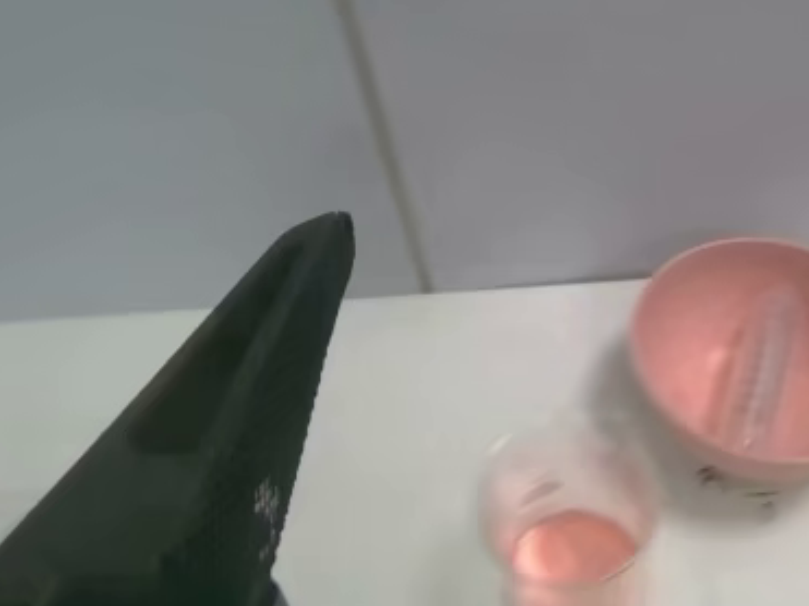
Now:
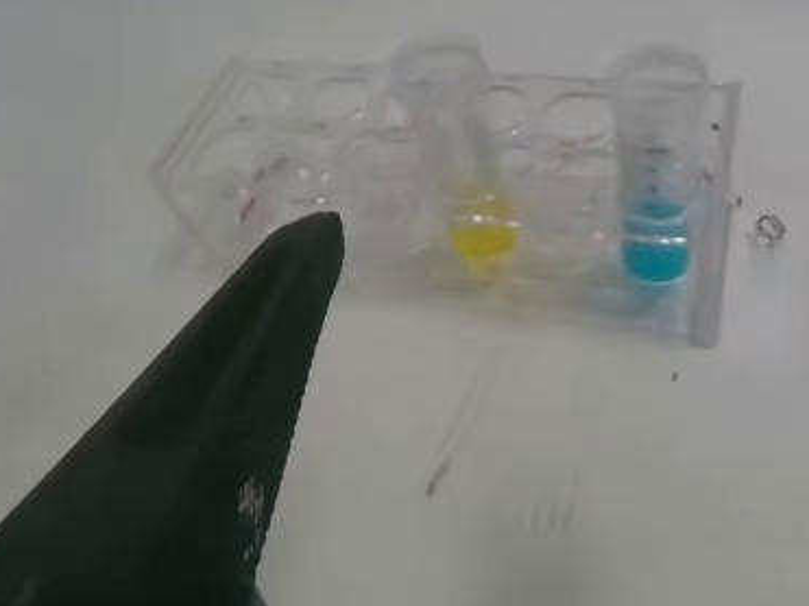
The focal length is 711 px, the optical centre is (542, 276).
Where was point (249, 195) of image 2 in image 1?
out of view
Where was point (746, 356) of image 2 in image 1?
out of view
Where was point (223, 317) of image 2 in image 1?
on the gripper
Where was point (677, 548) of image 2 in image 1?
out of view
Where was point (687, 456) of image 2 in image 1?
out of view
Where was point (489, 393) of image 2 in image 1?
out of view
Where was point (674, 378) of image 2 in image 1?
out of view
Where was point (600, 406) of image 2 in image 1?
out of view
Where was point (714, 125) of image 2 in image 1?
hidden
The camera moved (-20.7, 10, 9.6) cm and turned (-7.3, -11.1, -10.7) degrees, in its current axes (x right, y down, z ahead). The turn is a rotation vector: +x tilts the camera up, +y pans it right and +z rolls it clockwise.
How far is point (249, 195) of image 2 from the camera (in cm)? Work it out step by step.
Same point in image 1: out of view, so can't triangulate
Depth ≈ 38.3 cm
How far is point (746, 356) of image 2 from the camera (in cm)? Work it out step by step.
Same point in image 1: out of view, so can't triangulate
Depth ≈ 29.8 cm
